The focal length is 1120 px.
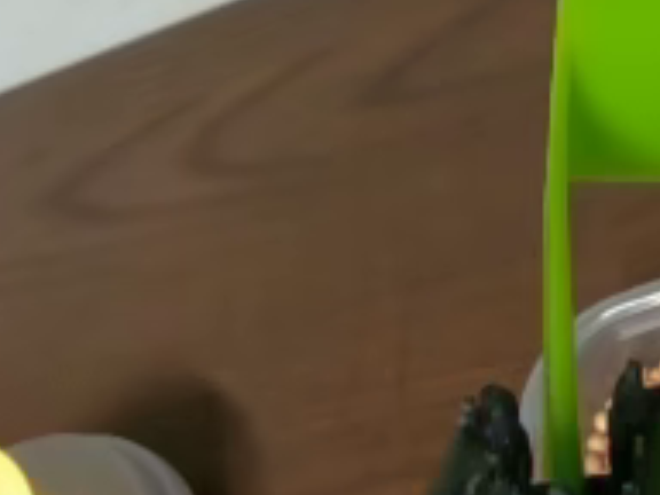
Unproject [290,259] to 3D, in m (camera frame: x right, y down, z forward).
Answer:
(-0.015, 0.004, 0.519)

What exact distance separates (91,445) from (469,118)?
0.205 m

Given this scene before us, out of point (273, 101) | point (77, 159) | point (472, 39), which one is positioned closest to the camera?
point (472, 39)

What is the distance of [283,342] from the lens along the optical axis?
1.627 feet

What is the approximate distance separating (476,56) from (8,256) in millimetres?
280

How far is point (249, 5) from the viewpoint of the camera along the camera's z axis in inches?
25.00

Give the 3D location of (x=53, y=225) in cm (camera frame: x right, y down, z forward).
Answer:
(-14.2, -1.4, 63.0)

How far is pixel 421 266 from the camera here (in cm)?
47.3

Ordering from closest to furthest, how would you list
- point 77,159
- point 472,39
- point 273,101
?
point 472,39 → point 273,101 → point 77,159

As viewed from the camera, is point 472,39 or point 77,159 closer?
point 472,39

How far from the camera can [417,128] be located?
0.513 meters

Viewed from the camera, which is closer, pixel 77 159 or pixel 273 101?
pixel 273 101

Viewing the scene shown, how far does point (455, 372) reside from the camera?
1.432 feet

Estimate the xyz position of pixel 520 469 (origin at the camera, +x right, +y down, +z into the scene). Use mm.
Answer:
(16, 18, 91)

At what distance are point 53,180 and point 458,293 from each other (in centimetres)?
28.7

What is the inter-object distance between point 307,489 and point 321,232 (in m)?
0.119

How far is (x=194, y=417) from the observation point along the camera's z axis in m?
0.503

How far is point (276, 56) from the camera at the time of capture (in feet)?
1.965

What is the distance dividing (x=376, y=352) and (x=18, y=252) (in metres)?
0.251

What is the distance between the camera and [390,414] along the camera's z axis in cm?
44.6

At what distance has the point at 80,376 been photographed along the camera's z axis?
55.7 cm

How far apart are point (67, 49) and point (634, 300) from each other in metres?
0.465
